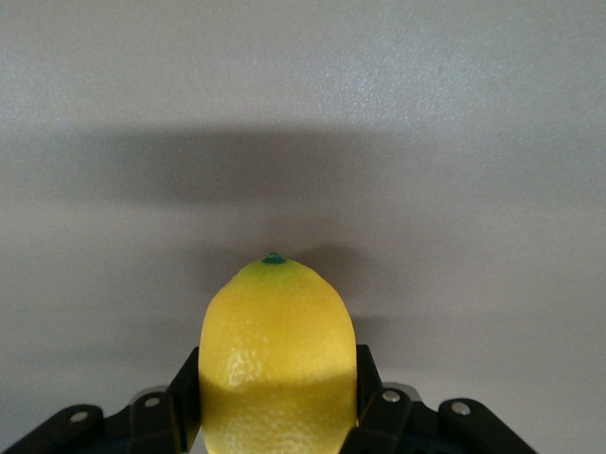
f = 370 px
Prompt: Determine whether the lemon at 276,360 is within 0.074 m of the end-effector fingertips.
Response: Yep.

